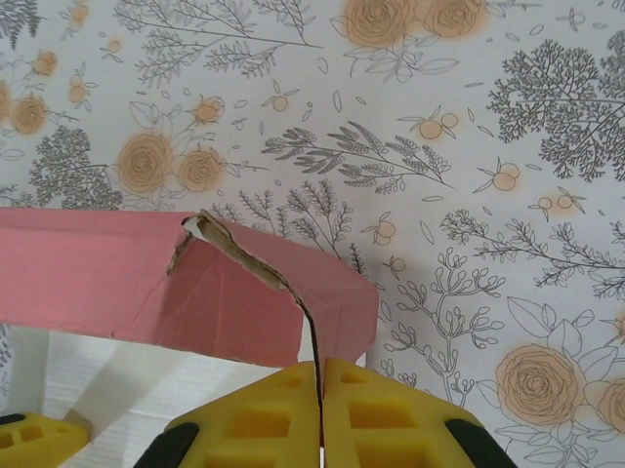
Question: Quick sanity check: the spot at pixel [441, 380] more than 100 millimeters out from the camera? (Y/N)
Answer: Y

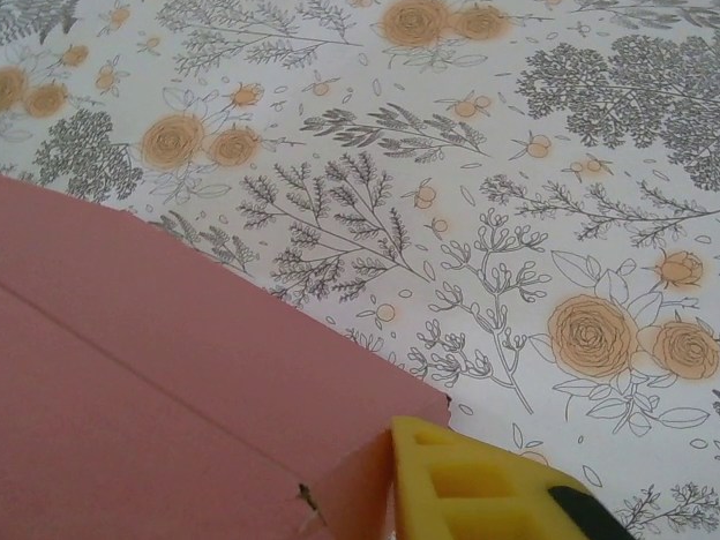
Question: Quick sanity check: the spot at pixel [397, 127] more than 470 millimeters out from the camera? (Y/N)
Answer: N

